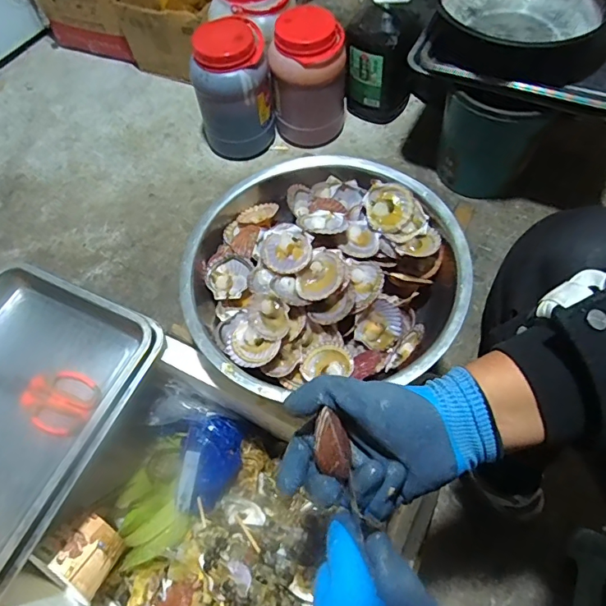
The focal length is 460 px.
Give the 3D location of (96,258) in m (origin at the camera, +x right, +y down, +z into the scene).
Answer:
(-0.482, -0.104, 1.083)

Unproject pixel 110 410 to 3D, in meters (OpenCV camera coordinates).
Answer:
(-0.251, 0.141, 0.606)

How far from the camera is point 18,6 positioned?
137.6 centimetres

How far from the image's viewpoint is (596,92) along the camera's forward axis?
2.700ft

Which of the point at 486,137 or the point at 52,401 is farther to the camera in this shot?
the point at 486,137

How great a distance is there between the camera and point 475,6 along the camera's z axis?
972 millimetres

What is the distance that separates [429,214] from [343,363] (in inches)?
10.26

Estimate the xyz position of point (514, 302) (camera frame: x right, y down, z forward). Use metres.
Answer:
(0.207, 0.000, 0.456)

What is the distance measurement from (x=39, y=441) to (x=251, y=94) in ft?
2.687

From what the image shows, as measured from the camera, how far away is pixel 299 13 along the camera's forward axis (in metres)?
1.025

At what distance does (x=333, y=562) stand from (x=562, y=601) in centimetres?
63.1

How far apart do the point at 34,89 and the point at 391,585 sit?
5.357 ft

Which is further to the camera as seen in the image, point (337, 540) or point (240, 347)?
point (240, 347)

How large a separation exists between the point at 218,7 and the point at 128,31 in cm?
34.3

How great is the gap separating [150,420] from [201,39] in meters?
0.810

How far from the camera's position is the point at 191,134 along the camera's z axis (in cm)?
127.1

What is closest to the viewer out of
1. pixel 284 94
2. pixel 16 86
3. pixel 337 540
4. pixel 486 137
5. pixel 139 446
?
pixel 337 540

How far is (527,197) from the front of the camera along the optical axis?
1.114 meters

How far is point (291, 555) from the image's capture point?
600 mm

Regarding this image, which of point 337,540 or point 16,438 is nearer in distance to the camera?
point 337,540

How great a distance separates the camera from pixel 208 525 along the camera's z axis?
65.1 centimetres

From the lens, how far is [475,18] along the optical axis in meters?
0.973

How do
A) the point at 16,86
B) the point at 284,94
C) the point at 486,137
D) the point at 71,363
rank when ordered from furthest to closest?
the point at 16,86
the point at 284,94
the point at 486,137
the point at 71,363
